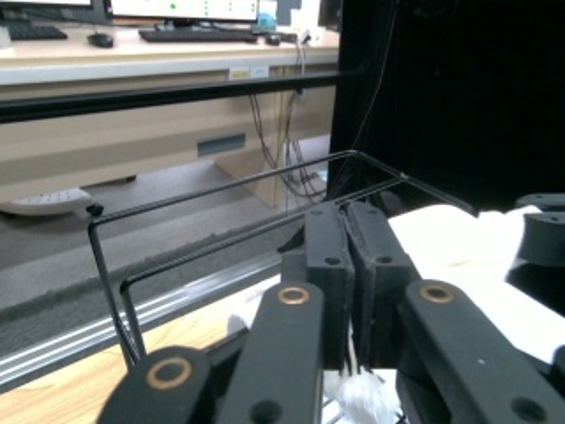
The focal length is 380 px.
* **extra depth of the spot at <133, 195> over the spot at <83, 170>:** 58 cm.
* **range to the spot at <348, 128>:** 146 cm.
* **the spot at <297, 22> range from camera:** 198 cm.
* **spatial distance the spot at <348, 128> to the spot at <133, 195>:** 108 cm.
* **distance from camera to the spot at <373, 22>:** 129 cm.
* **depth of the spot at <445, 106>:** 137 cm.
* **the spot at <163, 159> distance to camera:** 144 cm.
